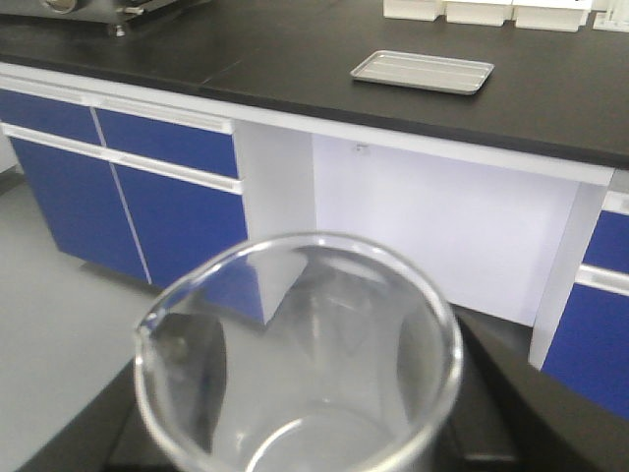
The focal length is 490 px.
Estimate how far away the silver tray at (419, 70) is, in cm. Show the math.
Real span ≈ 23.8 cm
Edges: (361, 63), (485, 79)
Apparent span = √((485 − 361)² + (79 − 63)²) = 125 px
Distance from the camera = focal length × real span / apparent span = 490 × 23.8 / 125 = 93.3 cm
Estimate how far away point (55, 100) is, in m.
1.20
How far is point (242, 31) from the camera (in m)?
1.20
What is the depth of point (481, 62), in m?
0.96
